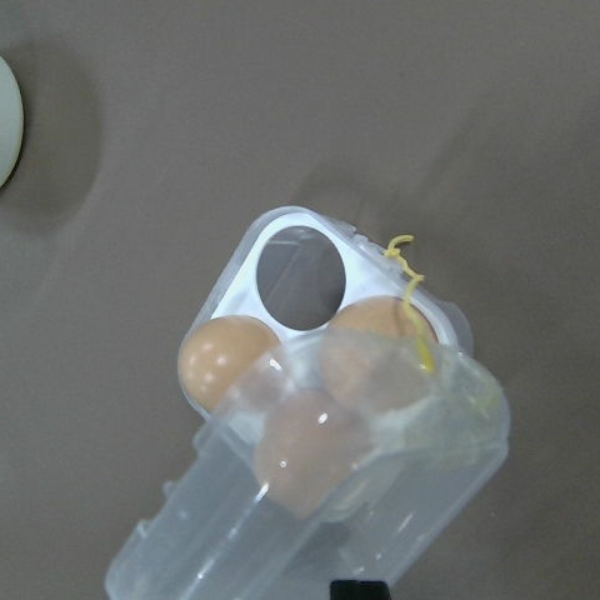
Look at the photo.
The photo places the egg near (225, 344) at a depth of 22 cm.
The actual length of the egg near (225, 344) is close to 4 cm.
